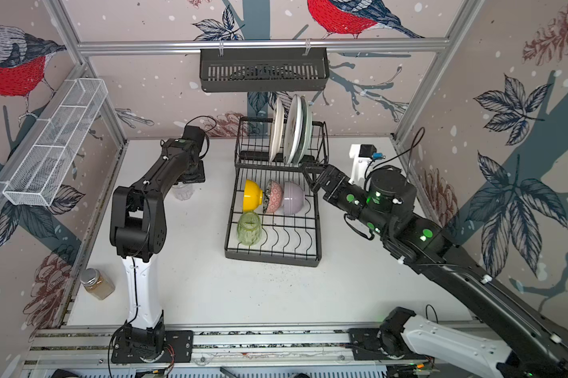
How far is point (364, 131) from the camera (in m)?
1.260
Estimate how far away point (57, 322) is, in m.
0.837
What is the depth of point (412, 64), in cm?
101.8
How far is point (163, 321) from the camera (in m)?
0.699
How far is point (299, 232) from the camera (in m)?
0.937
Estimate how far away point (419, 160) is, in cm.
113.4
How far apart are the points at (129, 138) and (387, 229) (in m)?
1.084
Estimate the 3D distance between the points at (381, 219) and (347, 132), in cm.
80.7
